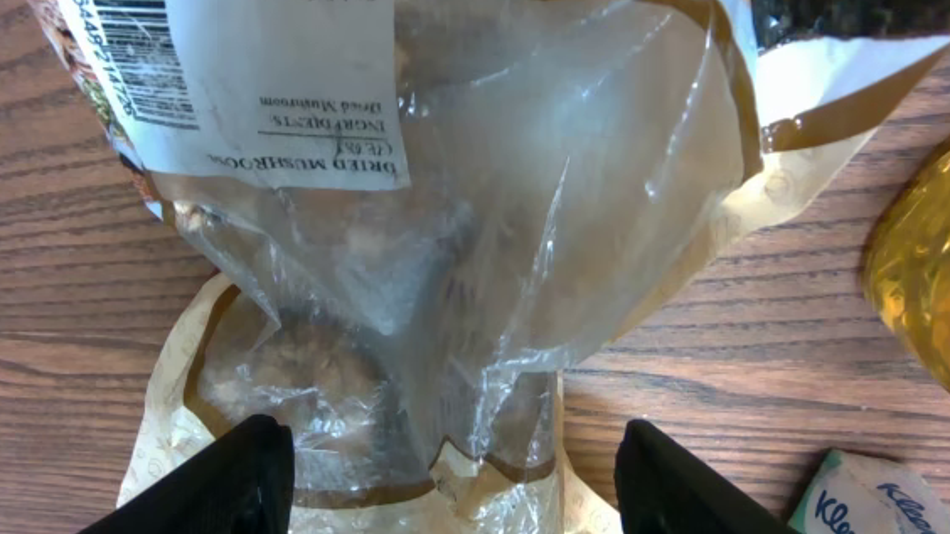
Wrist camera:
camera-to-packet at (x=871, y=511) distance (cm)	13.6
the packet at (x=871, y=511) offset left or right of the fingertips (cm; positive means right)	10.7
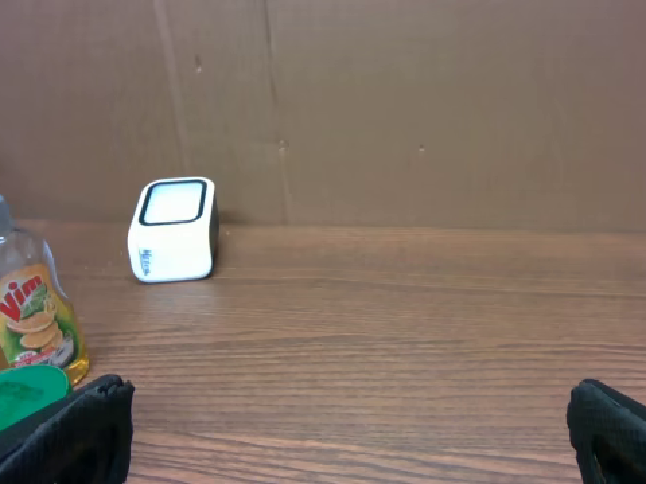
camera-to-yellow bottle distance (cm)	30.3
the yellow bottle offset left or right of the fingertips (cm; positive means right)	-24.6
